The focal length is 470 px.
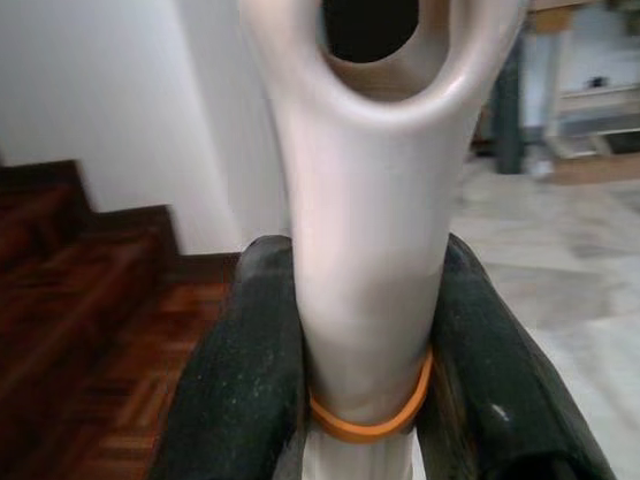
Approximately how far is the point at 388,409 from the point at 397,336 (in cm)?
1.3

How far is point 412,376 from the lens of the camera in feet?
0.226

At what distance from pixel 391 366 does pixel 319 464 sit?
0.101 feet

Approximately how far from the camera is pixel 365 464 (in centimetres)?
8.0

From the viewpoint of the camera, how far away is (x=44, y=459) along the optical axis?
847mm

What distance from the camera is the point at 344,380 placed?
0.219 feet

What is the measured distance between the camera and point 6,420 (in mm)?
834

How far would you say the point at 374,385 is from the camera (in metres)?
0.067

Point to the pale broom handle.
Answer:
(367, 240)

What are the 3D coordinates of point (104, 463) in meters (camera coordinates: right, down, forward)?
(-0.376, 0.389, 0.823)

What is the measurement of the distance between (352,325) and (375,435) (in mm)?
21

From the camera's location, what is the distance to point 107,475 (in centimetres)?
80.3

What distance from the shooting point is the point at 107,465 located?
0.818 meters

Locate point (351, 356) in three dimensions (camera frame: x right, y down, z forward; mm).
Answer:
(4, 16, 64)
